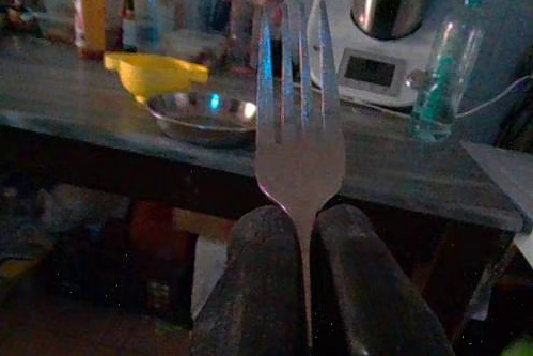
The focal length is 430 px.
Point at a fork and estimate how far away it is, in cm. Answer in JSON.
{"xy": [300, 150], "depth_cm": 11.2}
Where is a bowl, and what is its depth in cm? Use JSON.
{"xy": [145, 75], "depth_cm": 56.5}
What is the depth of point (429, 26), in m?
0.827
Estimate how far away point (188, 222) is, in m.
1.063
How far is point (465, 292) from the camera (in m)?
0.515
